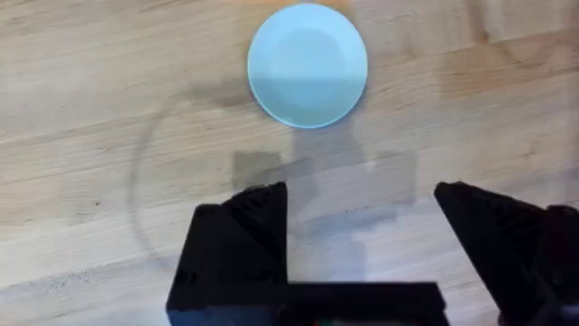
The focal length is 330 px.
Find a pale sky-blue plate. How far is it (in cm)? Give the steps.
Position in the image: (308, 55)
Opposite edges: (248, 66), (366, 66)
Apparent span = 366 - 248 = 118 px
Real span ≈ 11.3 cm
Depth = focal length × real span / apparent span = 330 × 11.3 / 118 = 31.6 cm
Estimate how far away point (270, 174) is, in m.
0.333
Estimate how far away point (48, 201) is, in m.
0.323
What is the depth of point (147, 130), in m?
0.320
